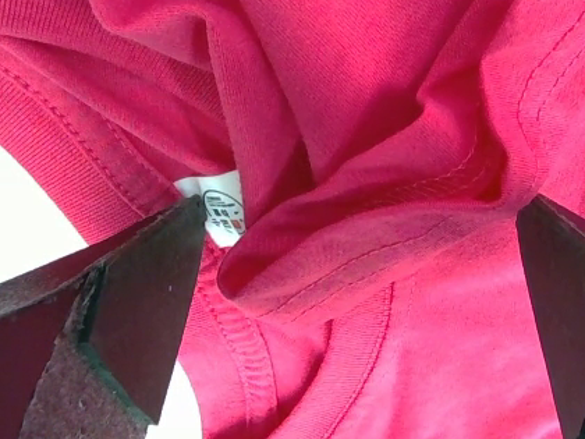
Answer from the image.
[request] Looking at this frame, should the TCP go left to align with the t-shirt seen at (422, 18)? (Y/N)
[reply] N
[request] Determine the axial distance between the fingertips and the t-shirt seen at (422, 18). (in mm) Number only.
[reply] 16
